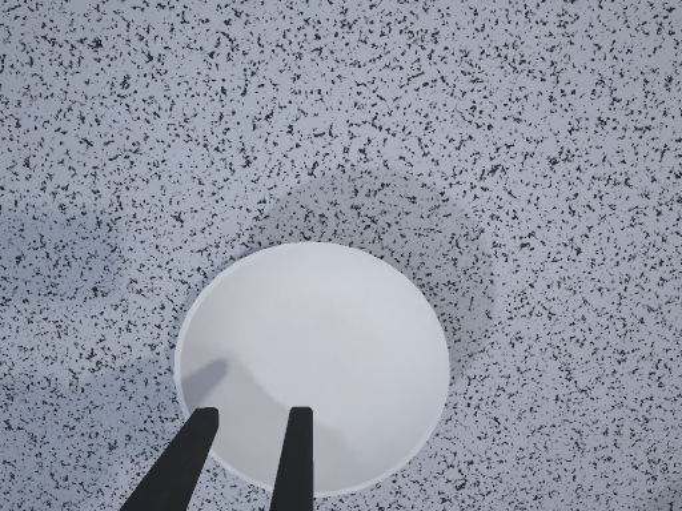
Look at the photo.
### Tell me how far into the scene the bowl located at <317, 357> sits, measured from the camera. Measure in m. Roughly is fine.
0.23 m

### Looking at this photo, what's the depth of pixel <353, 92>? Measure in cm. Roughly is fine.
21 cm

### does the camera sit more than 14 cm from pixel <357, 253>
yes

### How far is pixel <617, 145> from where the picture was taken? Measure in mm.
213 mm

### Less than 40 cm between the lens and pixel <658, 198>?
yes

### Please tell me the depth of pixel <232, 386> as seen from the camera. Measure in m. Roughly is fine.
0.23 m

